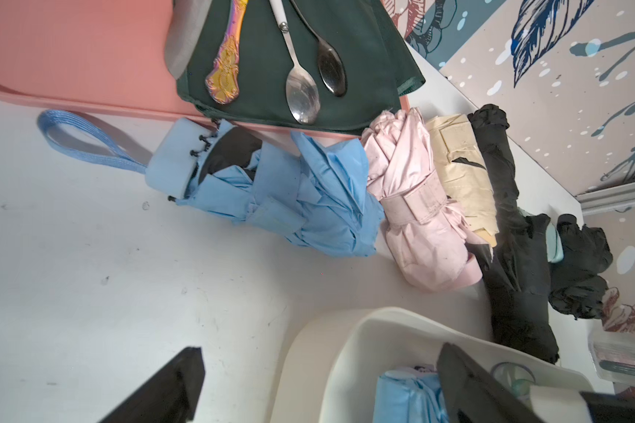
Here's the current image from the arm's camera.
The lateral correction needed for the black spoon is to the right.
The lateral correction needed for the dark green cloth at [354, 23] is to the right.
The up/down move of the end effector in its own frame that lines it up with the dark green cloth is 146 millimeters up.
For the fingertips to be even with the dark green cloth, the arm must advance 297 millimeters.
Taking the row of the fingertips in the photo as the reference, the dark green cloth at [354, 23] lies above it.
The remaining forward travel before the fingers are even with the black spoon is 246 millimeters.
